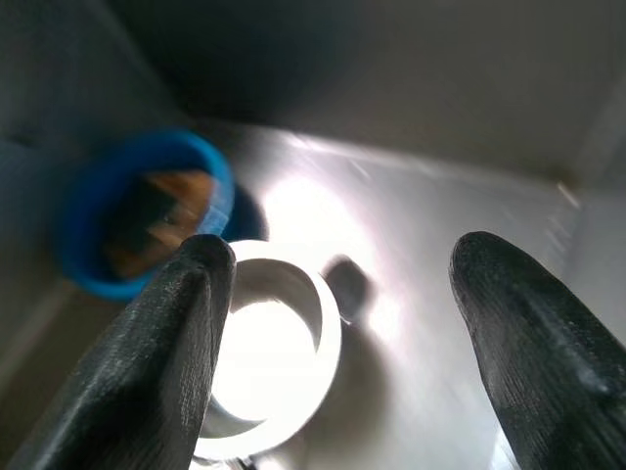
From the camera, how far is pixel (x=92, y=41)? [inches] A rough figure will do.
approximately 13 in

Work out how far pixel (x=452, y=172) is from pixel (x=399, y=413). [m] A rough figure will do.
approximately 0.18 m

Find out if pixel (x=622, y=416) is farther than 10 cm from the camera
nope

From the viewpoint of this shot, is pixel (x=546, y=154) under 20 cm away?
nope

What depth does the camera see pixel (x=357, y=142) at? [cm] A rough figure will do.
approximately 33 cm

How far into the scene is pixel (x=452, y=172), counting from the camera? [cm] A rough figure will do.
approximately 31 cm

